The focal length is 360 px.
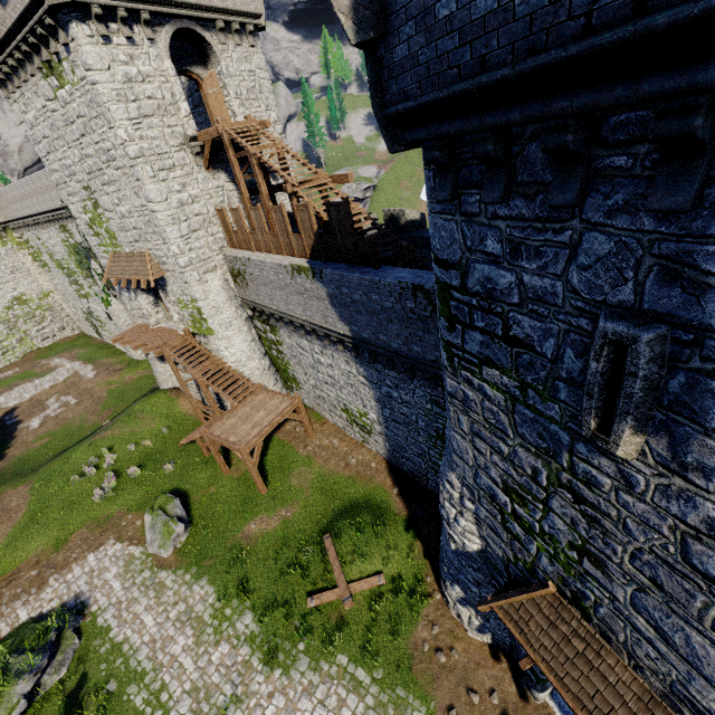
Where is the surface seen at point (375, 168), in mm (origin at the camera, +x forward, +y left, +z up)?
(73250, -3777, 38800)

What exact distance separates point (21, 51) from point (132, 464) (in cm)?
2089

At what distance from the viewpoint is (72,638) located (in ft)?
45.1

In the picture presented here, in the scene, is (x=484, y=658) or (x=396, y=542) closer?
(x=484, y=658)

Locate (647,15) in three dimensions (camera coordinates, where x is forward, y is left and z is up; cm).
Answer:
(247, -200, 236)

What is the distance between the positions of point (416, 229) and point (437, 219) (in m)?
9.55

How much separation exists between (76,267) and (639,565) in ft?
143

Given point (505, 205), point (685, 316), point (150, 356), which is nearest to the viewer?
point (685, 316)

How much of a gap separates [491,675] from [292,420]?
14.7 metres

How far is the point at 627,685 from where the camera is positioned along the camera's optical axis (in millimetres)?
6020

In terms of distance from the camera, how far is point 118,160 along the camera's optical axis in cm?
1630

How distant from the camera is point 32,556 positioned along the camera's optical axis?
57.8 ft

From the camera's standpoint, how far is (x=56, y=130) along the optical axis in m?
17.8

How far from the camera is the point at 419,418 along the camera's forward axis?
546 inches

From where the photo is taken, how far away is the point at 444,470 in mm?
10141

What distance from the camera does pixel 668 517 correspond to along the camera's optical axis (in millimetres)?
4379

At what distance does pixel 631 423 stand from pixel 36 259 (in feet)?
174

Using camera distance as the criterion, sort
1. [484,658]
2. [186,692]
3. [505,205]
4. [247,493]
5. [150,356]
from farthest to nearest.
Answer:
[150,356]
[247,493]
[186,692]
[484,658]
[505,205]

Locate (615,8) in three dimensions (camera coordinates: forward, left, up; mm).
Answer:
(2604, -1875, 2542)

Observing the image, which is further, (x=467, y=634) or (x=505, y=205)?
(x=467, y=634)

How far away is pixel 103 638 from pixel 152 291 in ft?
59.3

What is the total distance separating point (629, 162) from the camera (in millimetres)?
3309

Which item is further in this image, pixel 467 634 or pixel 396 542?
pixel 396 542
